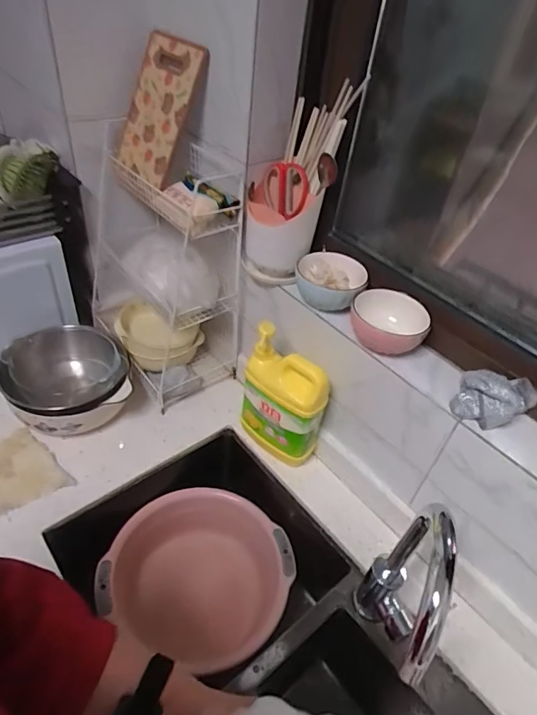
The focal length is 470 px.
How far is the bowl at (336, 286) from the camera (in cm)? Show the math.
Opposite edges: (295, 281), (368, 281)
Physical span ≈ 11.8 cm
Span in pixels = 368 - 295 = 73 px
Depth = focal length × physical span / span in pixels = 470 × 11.8 / 73 = 76.0 cm
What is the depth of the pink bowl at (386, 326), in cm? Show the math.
Opposite edges: (350, 321), (431, 321)
Physical span ≈ 12.1 cm
Span in pixels = 431 - 350 = 81 px
Depth = focal length × physical span / span in pixels = 470 × 12.1 / 81 = 70.2 cm
